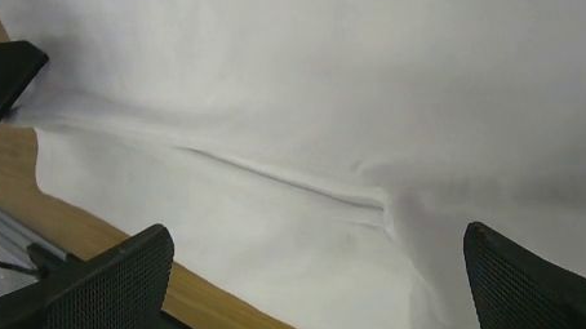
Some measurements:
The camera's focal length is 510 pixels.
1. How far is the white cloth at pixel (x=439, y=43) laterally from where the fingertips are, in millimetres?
Right by 43 mm
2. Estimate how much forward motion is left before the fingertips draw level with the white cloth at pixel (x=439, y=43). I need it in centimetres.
6.8 cm
